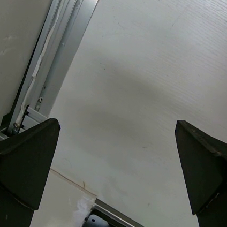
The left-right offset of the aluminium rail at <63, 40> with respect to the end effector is 9 cm left.
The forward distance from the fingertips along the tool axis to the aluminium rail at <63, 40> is 19 cm.
